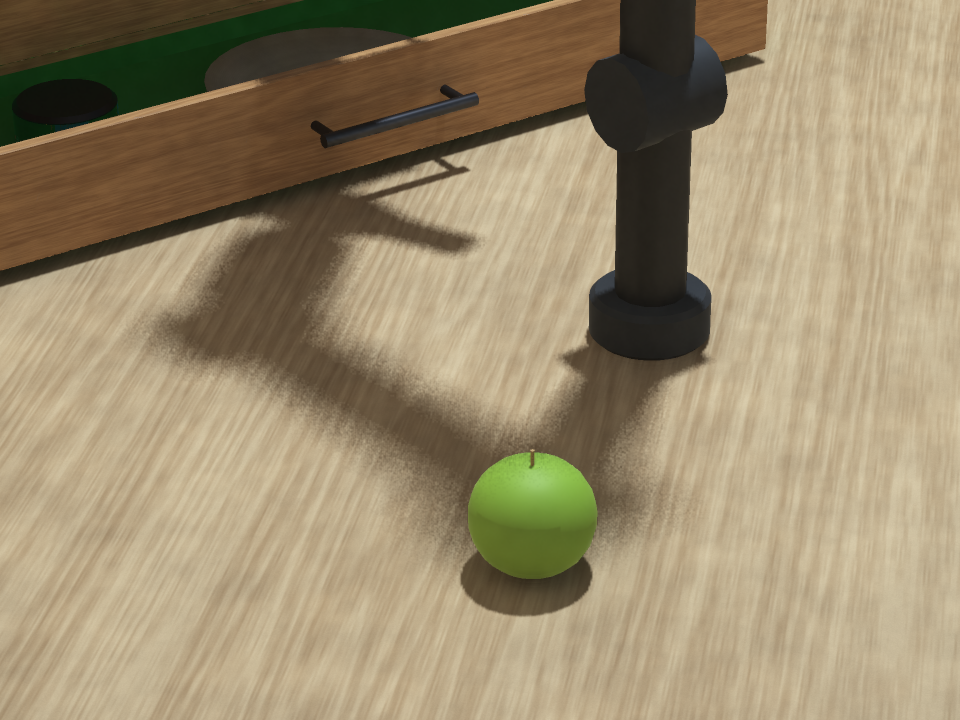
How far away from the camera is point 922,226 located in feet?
6.428

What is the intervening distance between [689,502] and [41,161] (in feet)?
1.850

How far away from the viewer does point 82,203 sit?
189.6 cm

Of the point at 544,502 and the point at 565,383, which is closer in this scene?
the point at 544,502

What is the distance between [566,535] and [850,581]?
0.179 meters

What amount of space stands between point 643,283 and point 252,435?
293 millimetres

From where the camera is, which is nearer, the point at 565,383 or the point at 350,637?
the point at 350,637

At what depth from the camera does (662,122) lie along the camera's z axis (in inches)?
66.64

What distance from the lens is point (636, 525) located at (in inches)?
63.04

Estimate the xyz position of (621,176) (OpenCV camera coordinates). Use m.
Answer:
(0.097, -0.126, 1.743)

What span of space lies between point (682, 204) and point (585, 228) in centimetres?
22.1

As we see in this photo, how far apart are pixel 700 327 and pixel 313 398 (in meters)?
0.276

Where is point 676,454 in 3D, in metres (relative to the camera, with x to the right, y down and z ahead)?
(0.129, 0.062, 1.674)

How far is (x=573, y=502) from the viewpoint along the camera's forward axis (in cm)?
151.7

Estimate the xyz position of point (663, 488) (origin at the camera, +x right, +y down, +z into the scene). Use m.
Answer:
(0.118, 0.083, 1.638)

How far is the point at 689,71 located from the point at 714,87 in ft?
0.075

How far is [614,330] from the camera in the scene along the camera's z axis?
5.829ft

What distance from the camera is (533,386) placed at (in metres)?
1.753

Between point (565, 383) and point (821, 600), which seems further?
point (565, 383)

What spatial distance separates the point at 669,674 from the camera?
146.6cm

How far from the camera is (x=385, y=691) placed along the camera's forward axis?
145.4 centimetres
